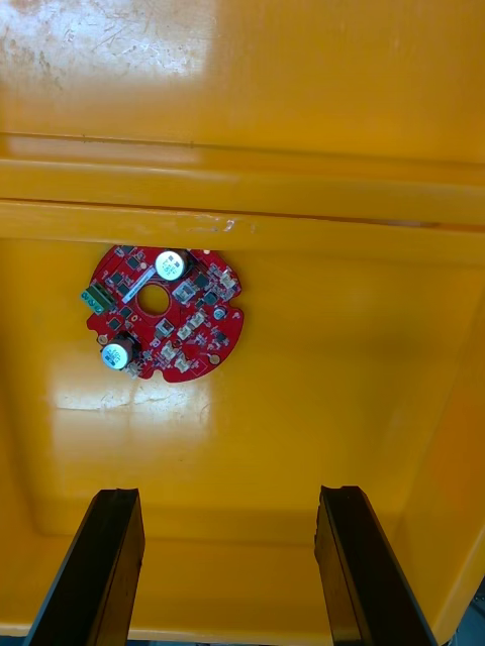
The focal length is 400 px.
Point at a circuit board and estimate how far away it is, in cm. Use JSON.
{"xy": [199, 324], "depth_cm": 23.0}
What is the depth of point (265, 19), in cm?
18.0
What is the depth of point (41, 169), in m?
0.15
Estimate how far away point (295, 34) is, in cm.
18.2
